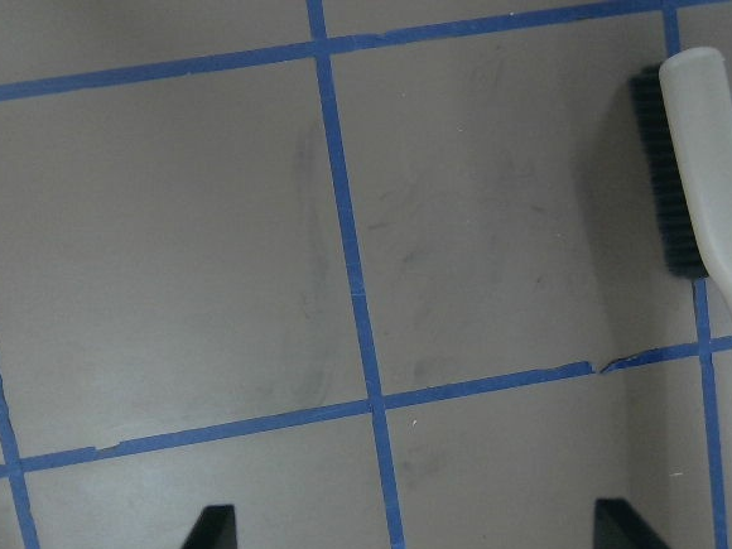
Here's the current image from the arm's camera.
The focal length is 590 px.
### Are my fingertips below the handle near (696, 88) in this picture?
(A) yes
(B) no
A

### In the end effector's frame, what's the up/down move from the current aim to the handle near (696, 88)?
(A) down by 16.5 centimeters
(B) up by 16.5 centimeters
B

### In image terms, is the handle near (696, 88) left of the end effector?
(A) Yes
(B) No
B

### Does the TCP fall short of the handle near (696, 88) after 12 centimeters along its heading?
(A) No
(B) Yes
B

